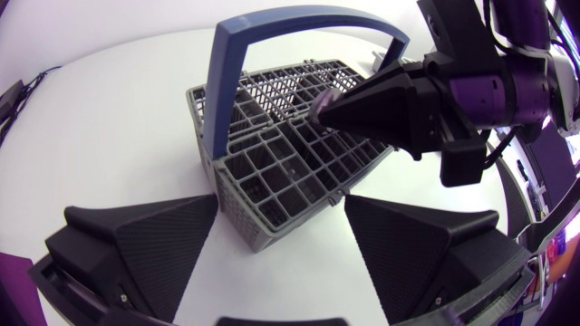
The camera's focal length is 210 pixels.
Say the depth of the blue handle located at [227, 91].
9.5 centimetres, roughly.
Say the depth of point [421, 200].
30.0 centimetres, roughly.
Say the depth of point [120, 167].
22.4 centimetres, roughly.
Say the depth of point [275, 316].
16.6 centimetres, roughly.
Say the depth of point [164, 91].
32.6 centimetres, roughly.
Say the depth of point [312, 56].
51.3 centimetres, roughly.
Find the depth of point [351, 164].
About 16.3 centimetres from the camera.
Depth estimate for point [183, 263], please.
Point [183, 263] sits about 6.7 centimetres away.
